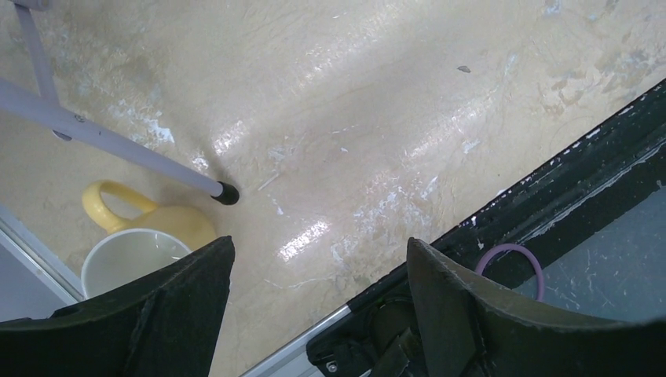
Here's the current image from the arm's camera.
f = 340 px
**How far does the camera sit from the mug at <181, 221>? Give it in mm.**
282 mm.

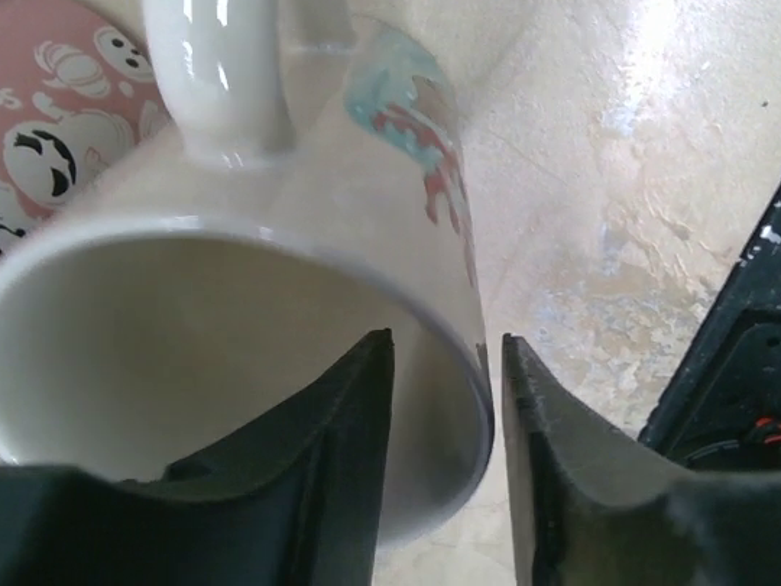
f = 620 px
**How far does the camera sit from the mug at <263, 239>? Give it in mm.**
93 mm.

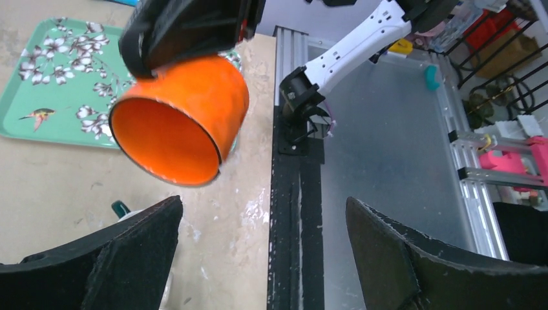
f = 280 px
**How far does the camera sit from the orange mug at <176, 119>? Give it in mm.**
247 mm.

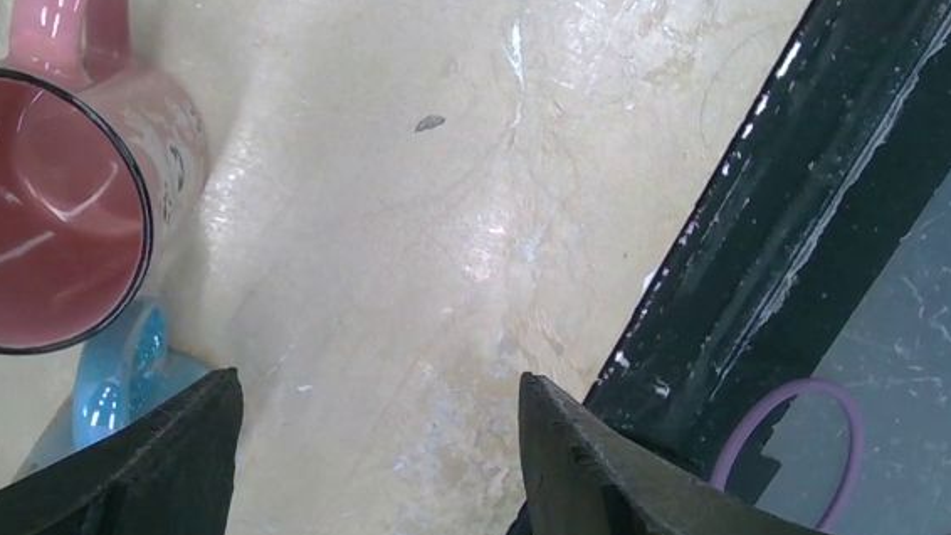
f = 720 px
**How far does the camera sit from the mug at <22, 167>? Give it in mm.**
301 mm.

